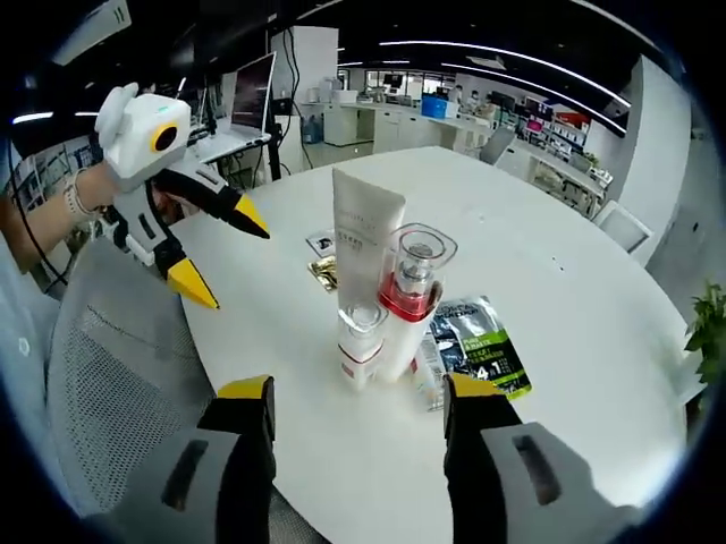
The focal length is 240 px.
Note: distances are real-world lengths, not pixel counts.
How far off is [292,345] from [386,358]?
12.0 cm

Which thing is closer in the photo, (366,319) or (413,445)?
(366,319)

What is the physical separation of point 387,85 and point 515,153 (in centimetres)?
416.9

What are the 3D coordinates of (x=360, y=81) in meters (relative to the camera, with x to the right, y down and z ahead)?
(-0.001, -4.383, 4.206)

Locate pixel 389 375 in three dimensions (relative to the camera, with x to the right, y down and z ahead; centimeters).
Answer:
(2.9, 10.1, 21.6)

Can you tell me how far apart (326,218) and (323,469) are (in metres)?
0.417

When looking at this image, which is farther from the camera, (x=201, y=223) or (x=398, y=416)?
(x=201, y=223)

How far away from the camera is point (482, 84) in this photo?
3441 millimetres

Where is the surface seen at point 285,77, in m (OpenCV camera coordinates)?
(-1.271, -3.303, 2.917)

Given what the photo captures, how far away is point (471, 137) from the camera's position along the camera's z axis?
2348 mm

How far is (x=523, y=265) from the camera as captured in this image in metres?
0.380

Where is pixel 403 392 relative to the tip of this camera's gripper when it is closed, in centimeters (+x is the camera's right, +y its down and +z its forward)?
(3.3, 7.0, 9.5)

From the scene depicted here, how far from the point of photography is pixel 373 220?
5.91 inches

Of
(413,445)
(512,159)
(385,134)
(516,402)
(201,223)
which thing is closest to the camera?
(413,445)

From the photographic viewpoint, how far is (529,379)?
0.221 metres

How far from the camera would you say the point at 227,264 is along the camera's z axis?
355mm

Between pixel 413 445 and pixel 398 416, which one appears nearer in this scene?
pixel 413 445

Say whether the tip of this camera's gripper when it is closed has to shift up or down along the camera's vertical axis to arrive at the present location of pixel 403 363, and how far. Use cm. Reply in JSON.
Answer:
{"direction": "down", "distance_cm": 2.7}

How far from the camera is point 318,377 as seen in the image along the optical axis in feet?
0.764

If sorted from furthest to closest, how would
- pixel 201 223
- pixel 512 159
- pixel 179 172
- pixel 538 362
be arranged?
pixel 512 159
pixel 201 223
pixel 538 362
pixel 179 172

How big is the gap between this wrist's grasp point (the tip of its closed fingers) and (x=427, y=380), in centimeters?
11.0

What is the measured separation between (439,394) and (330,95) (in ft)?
13.301

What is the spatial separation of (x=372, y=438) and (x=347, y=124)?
3805mm

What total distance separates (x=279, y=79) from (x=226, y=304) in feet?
14.677

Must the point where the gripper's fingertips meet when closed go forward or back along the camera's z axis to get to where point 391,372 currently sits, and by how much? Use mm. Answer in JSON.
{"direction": "forward", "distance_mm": 83}

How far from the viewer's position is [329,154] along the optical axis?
3.041 meters

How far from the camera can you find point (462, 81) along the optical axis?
145.03 inches
